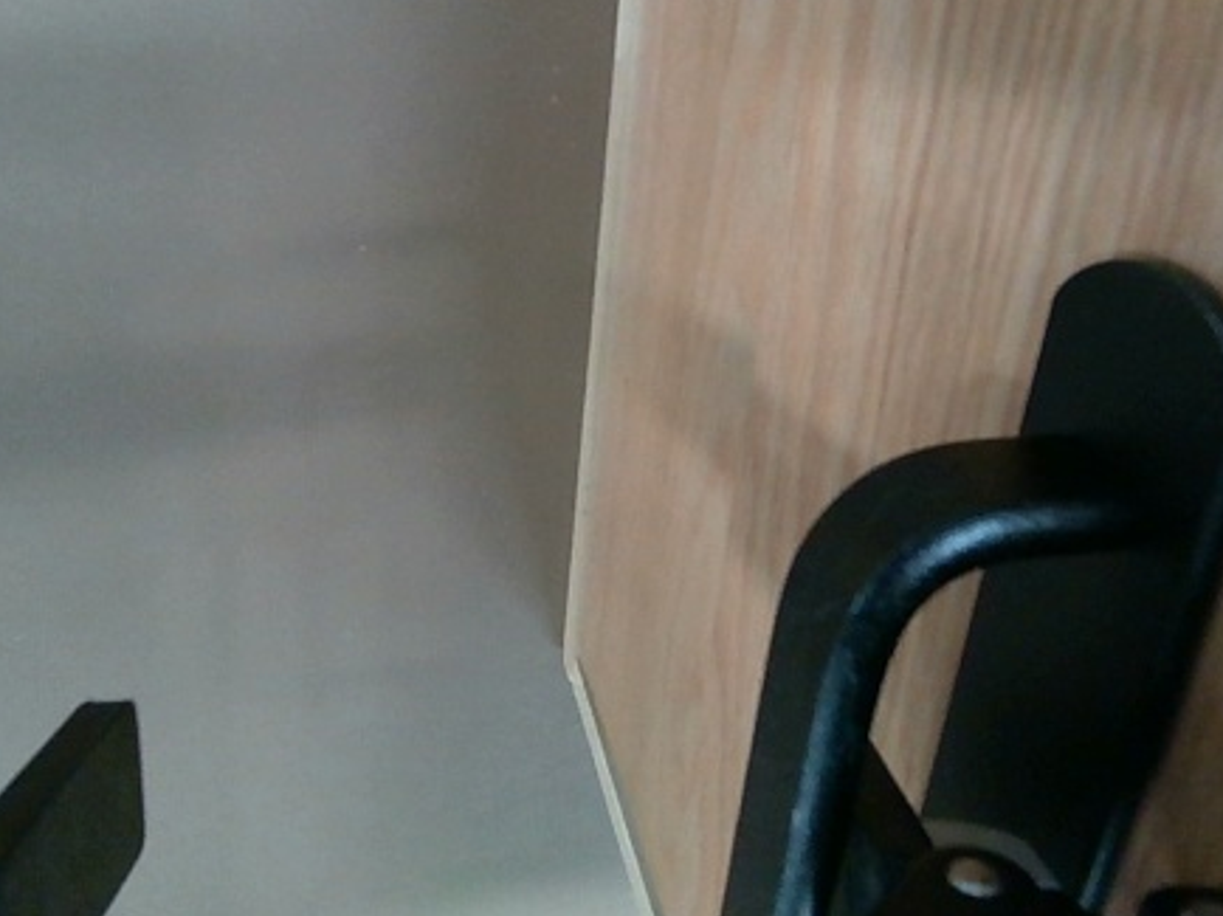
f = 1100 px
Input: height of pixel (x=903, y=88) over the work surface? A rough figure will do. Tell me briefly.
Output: It's 180 mm up.
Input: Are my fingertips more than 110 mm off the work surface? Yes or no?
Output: Yes
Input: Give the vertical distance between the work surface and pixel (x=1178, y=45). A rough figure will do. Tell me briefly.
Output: It's 238 mm up.
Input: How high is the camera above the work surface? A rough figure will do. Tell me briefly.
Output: It's 346 mm up.
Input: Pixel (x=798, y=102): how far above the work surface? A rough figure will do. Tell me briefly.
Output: Its height is 138 mm.
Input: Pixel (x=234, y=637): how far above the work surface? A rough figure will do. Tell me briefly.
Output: Its height is 0 mm.
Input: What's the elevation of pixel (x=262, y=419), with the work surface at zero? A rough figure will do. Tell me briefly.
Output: Its height is 0 mm.
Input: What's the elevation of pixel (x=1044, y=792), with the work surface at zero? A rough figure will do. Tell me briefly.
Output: It's 256 mm up.
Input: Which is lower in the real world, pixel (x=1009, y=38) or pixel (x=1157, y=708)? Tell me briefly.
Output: Pixel (x=1009, y=38) is lower.
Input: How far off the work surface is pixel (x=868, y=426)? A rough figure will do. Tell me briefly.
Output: Its height is 189 mm.
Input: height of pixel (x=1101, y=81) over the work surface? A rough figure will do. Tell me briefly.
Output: It's 227 mm up.
